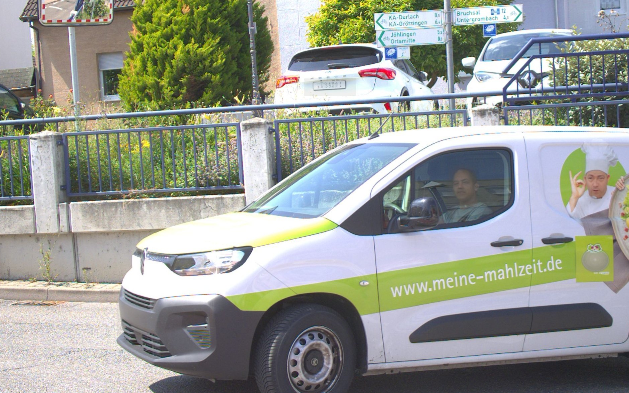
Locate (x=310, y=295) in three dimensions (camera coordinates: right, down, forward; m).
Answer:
(-0.02, 0.59, 6.89)

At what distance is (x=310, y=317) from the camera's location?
725 cm

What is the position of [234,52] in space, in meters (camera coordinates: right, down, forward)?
(-2.00, -3.60, 28.67)

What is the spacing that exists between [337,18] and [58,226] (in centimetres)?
1464

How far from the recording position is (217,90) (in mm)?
28552

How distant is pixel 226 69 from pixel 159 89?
185 cm

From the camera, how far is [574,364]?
7630 millimetres

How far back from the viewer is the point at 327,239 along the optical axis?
6991 mm

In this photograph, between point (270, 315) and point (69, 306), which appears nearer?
point (270, 315)

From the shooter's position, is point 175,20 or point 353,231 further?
point 175,20

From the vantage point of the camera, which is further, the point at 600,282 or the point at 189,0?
the point at 189,0

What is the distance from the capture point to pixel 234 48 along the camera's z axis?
2873cm

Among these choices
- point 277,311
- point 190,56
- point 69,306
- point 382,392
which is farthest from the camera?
point 190,56

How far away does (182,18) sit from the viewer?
29.1 m

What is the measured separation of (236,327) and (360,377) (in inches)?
33.2

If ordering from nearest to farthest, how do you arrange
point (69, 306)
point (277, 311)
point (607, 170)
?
1. point (277, 311)
2. point (607, 170)
3. point (69, 306)

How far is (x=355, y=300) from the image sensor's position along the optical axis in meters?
7.21

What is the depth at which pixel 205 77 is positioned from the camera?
93.9 feet

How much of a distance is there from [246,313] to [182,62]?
73.5ft

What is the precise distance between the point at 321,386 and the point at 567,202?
2115mm

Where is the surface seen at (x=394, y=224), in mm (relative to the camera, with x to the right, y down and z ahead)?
(501, 171, 7146)

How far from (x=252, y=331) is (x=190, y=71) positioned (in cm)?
2234

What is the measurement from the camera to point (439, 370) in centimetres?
722
